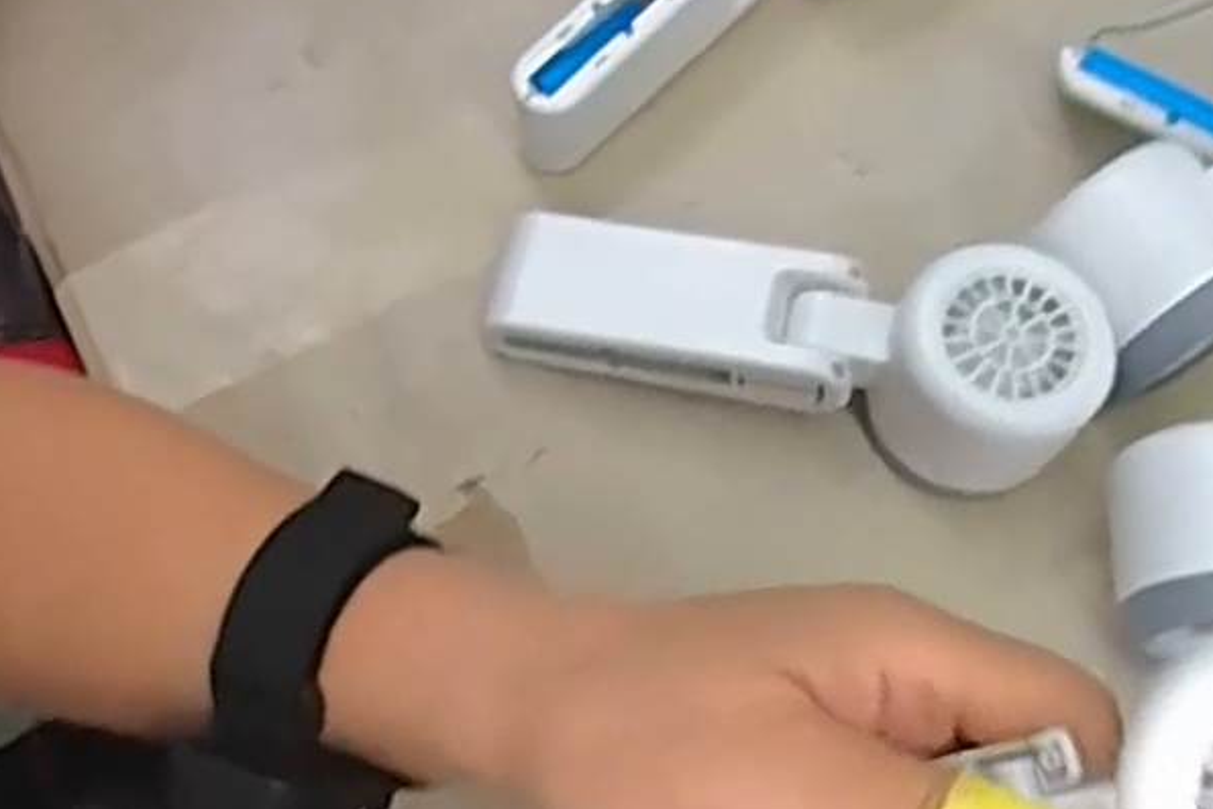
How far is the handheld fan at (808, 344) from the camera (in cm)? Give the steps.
Opposite edges: (487, 332), (1117, 375)
Actual span ≈ 17.8 cm
Apparent span = √((1117 − 487)² + (375 − 332)²) = 631 px
Focal length ≈ 1470 px
Depth = focal length × actual span ÷ apparent span = 1470 × 17.8 ÷ 631 = 41.5 cm
